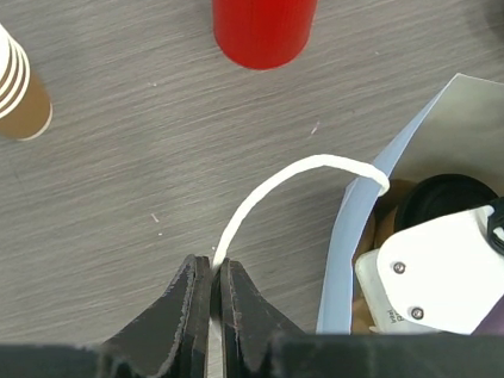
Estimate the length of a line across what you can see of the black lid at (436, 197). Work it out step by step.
Real size ≈ 6.3 cm
Opposite edges: (397, 209), (483, 183)
Size in pixels = sqrt((483 - 397)^2 + (209 - 183)^2) = 90 px
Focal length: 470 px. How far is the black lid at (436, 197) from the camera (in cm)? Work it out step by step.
Depth = focal length * real size / size in pixels = 470 * 6.3 / 90 = 32.9 cm
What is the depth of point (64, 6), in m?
0.53
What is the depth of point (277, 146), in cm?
48.7
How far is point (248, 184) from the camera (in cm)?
48.0
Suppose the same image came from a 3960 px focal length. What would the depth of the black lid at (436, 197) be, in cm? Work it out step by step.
Depth = focal length * real size / size in pixels = 3960 * 6.3 / 90 = 277.2 cm
